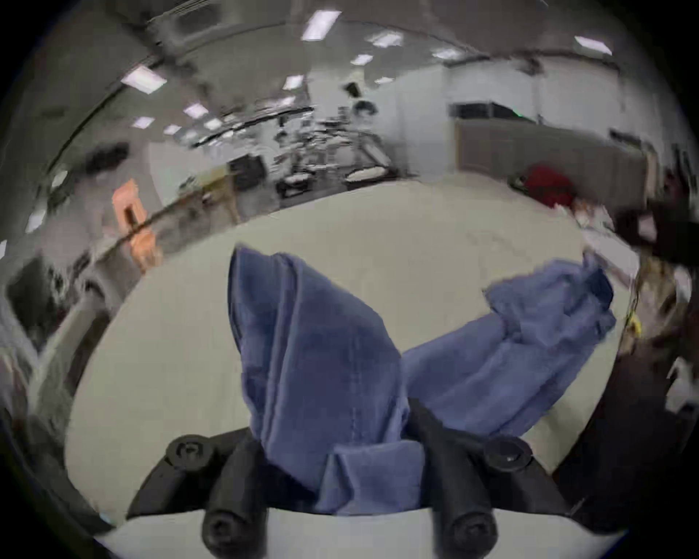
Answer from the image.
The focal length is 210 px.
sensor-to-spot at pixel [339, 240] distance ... 0.53 metres
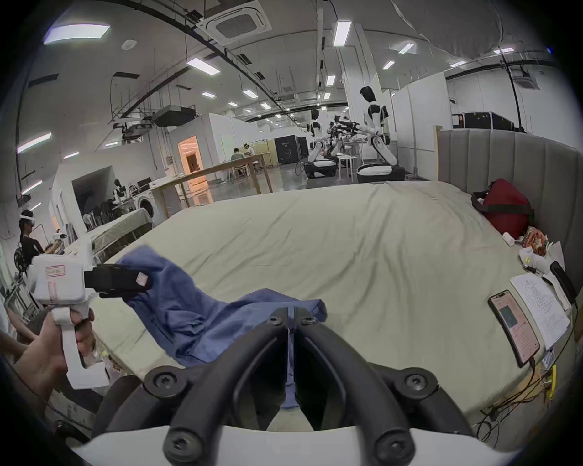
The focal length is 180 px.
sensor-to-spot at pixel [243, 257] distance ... 0.49 metres
